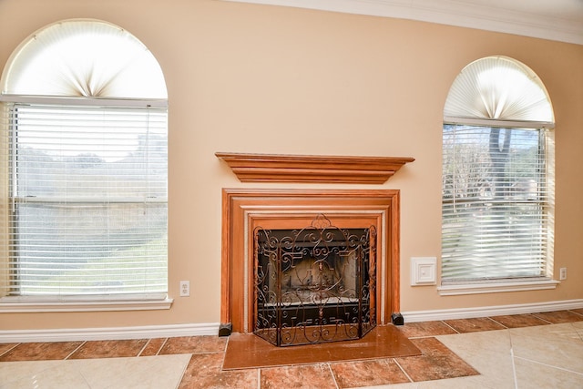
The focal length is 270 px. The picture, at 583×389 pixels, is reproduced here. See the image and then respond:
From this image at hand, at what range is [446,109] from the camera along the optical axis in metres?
2.30

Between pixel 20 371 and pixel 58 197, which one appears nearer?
pixel 20 371

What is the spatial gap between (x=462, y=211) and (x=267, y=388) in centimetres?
210

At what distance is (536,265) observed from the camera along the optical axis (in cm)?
251

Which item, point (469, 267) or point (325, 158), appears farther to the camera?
point (469, 267)

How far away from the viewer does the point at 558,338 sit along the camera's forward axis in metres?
1.99

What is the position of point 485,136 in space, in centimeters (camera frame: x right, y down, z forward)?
(174, -52, 238)

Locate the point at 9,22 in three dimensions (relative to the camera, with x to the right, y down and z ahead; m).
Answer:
(-2.00, -1.22, 1.88)

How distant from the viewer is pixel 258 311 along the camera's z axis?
2070mm

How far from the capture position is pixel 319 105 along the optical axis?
2.11 m

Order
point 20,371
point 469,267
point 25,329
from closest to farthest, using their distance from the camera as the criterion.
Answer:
point 20,371, point 25,329, point 469,267

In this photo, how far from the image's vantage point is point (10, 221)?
1.93m

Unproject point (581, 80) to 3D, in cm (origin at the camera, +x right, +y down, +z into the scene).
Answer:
(276, -108, 253)

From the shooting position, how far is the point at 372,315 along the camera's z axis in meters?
2.15

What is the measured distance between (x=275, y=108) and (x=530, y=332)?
2.66 metres

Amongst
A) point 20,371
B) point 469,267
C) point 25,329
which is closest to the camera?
point 20,371

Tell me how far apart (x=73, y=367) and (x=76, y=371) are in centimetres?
5

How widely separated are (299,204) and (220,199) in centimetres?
60

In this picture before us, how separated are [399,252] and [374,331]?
0.65m

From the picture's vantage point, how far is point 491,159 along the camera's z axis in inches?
94.3

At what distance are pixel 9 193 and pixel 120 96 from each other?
1.07 meters

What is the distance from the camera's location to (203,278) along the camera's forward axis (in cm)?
202

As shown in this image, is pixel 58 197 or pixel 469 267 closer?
pixel 58 197
